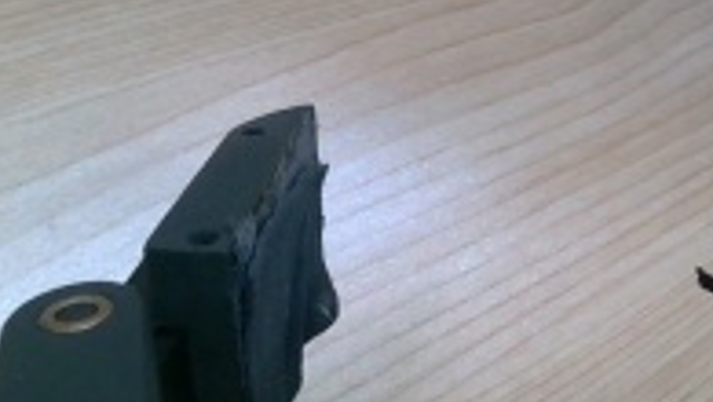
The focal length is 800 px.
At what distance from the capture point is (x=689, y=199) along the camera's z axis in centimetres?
19.4

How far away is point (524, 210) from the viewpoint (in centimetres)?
18.1

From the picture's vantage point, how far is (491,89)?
191 mm

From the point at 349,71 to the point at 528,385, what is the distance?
8.0 centimetres

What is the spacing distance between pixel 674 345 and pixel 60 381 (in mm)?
150

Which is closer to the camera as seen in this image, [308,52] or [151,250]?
[151,250]

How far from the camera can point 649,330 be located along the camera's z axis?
0.177 metres

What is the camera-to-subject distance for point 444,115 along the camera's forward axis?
18.5 cm

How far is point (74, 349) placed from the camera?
0.225ft

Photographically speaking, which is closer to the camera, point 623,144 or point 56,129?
point 56,129

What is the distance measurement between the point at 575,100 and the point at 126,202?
4.29 inches

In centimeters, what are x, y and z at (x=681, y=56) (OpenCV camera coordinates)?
(9.1, -4.0, 21.0)

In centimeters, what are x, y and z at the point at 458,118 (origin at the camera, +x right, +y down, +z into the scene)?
(2.4, -1.9, 18.5)

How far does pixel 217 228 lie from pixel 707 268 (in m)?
0.149

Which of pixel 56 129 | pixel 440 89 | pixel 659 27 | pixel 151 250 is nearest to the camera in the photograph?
pixel 151 250

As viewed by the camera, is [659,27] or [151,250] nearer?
[151,250]

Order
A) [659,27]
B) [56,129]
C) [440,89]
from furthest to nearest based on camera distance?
[659,27] > [440,89] > [56,129]

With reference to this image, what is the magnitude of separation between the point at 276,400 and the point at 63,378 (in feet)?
0.091

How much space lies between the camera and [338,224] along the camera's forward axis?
0.169 metres

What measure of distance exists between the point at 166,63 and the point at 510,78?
8.1cm

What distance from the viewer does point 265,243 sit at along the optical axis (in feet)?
0.266

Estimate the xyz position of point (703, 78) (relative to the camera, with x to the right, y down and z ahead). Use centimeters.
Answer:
(9.6, -3.4, 20.9)

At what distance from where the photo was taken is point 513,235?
178 mm
